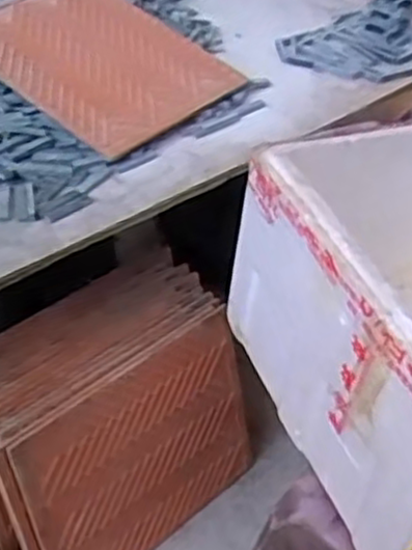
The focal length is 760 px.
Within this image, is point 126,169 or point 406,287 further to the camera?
point 406,287

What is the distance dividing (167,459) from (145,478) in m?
0.04

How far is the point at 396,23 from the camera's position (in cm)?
123.4

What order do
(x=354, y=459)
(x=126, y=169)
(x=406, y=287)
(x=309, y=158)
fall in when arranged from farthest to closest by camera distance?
(x=406, y=287), (x=126, y=169), (x=309, y=158), (x=354, y=459)

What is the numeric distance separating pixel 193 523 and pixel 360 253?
1.847ft

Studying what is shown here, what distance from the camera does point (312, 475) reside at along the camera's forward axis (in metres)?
0.81

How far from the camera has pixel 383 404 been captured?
2.109ft

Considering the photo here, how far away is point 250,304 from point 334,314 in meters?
0.18

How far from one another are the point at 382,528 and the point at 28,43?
2.443 feet

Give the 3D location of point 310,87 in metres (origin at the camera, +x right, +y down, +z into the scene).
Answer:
(0.151, -0.274, 1.129)

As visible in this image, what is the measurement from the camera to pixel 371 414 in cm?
66.5

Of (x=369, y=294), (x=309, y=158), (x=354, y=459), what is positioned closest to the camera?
(x=369, y=294)

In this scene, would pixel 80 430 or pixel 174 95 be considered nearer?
pixel 80 430

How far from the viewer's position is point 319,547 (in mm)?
770

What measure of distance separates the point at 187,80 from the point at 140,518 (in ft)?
1.95

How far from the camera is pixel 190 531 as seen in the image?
1.06 metres

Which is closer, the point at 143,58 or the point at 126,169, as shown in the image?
the point at 126,169

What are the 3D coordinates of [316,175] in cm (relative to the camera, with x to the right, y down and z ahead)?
(11.8, -10.8, 84.2)

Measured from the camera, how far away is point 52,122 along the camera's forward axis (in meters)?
0.93

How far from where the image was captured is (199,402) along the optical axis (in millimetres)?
1021

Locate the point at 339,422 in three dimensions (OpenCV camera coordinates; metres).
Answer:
(0.123, 0.138, 0.725)

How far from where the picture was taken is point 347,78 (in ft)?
3.76

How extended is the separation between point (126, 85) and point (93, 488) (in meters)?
0.52
